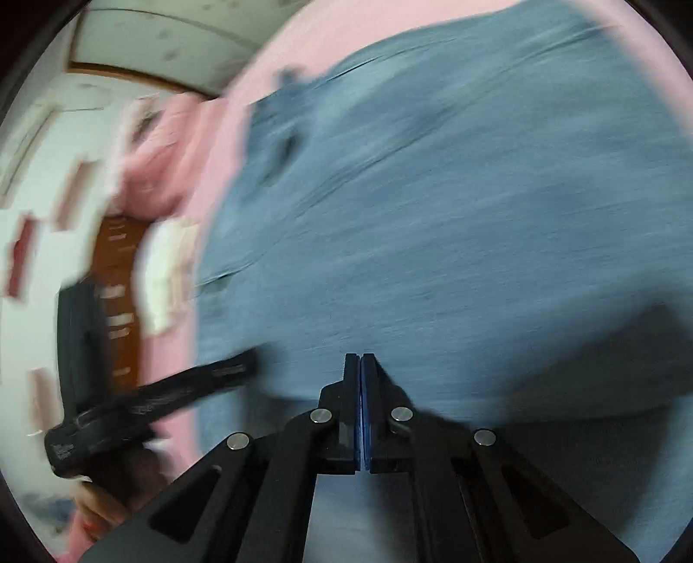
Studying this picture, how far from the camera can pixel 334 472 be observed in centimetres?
6.3

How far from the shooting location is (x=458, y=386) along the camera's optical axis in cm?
8.5

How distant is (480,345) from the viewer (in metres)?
0.084

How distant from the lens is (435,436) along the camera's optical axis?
0.207 feet

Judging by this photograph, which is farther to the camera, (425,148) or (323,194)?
(323,194)

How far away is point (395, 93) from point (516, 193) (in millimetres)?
97

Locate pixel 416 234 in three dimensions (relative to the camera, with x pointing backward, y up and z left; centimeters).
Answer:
(-10.7, 2.3, -2.7)

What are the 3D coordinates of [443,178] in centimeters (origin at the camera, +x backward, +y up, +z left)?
(-10.2, 4.7, -3.9)

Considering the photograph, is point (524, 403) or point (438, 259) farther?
point (438, 259)

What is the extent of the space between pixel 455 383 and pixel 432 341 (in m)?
0.018

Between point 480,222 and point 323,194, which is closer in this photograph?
point 480,222

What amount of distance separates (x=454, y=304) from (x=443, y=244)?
0.024 meters

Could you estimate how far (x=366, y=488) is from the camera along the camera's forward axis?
0.095 metres

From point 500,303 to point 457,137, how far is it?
2.95 inches

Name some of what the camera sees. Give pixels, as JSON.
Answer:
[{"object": "wooden panel", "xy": [117, 303]}, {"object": "white wall", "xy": [43, 173]}]

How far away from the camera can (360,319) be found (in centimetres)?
11.9

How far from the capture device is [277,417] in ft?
0.467

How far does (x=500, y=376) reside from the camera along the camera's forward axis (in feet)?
0.252
